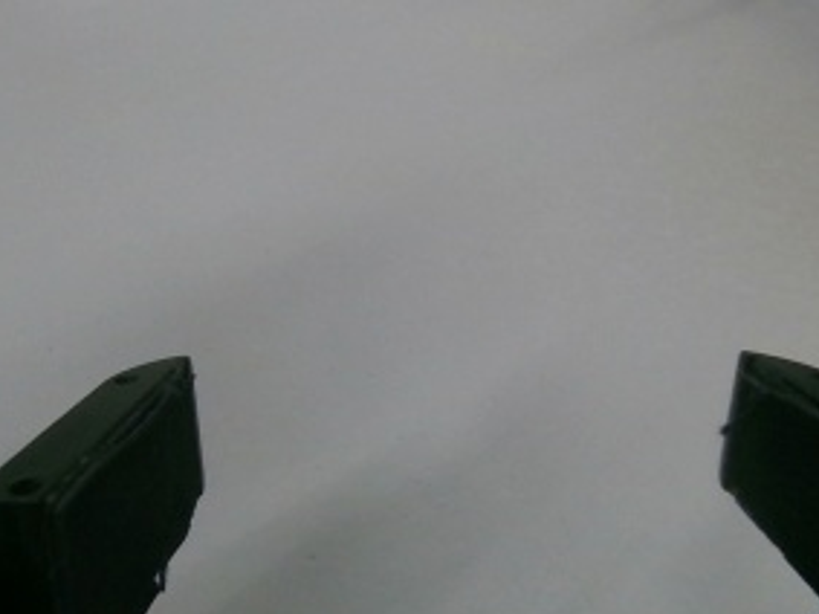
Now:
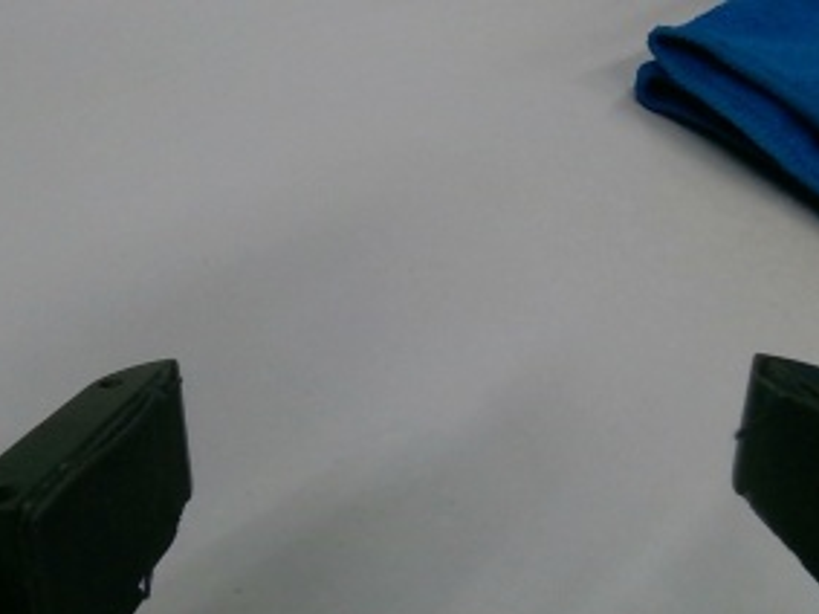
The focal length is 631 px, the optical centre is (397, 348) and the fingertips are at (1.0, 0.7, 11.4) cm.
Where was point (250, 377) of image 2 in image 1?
[266, 378]
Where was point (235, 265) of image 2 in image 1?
[254, 270]
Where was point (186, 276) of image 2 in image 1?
[205, 281]
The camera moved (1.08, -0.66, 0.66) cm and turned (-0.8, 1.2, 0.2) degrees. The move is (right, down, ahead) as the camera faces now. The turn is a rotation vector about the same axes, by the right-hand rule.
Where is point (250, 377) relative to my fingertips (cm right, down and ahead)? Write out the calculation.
In image 1: (266, 378)
Lens distortion: small
Corrected for the turn = (266, 378) rotated by (0.8, -1.2, -0.2) degrees = (252, 370)
Shift in y = 370 − 377 = -7 px, too small to triangulate
Estimated depth ≈ 15.4 cm
Right of the camera = (x − centre x) × depth ÷ focal length = (250 − 397) × 15.4 ÷ 631 = -3.6 cm
Down from the camera = (y − centre y) × depth ÷ focal length = (377 − 348) × 15.4 ÷ 631 = 0.7 cm
From the fingertips = (right, down, depth) − fingertips = (-3.6, 0.7, 15.4) − (1.0, 0.7, 11.4) = (-4.6, 0.0, 4.0) cm
Would the fingertips close on that exact spot? no
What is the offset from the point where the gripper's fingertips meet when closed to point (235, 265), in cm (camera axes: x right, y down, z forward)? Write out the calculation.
In image 1: (254, 270)
Lens distortion: small
Corrected for the turn = (254, 270) rotated by (0.8, -1.2, -0.2) degrees = (239, 261)
Shift in x = 239 − 235 = 4 px, too small to triangulate
Estimated depth ≈ 17.2 cm
Right of the camera = (x − centre x) × depth ÷ focal length = (235 − 397) × 17.2 ÷ 631 = -4.4 cm
Down from the camera = (y − centre y) × depth ÷ focal length = (265 − 348) × 17.2 ÷ 631 = -2.3 cm
From the fingertips = (right, down, depth) − fingertips = (-4.4, -2.3, 17.2) − (1.0, 0.7, 11.4) = (-5.4, -3.0, 5.8) cm
Would the fingertips close on that exact spot? no
